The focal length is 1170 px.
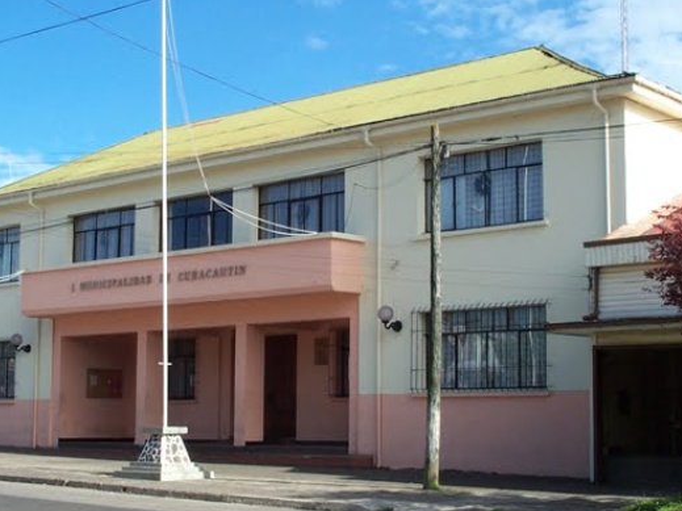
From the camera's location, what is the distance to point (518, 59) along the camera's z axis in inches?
1024

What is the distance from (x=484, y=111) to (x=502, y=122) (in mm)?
446

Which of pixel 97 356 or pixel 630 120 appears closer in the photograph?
pixel 630 120

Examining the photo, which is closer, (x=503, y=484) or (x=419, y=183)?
(x=503, y=484)

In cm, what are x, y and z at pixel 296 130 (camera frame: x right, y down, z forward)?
(-103, -290, 2721)

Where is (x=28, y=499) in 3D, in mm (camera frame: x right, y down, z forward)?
(-4702, 3681, 17872)

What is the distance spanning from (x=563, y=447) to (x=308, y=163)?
346 inches

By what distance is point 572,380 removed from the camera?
20.8 meters

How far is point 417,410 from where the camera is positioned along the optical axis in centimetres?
2328

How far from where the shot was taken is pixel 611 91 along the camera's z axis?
66.6 feet

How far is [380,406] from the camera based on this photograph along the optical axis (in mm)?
23963

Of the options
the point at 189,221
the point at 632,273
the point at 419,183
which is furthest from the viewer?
the point at 189,221

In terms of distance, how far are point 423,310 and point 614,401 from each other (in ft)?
14.7

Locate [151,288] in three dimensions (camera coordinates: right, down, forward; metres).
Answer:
(-4.43, 0.77, 27.66)

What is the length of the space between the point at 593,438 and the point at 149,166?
13.7 metres

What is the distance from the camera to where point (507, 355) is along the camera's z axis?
72.2 ft

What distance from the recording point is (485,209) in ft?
74.6

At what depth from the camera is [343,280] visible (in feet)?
78.6

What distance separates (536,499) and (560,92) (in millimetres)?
7538

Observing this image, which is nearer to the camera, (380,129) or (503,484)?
(503,484)

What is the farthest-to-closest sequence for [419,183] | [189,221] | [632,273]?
1. [189,221]
2. [419,183]
3. [632,273]

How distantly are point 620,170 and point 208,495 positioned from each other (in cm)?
903

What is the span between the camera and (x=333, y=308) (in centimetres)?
2487
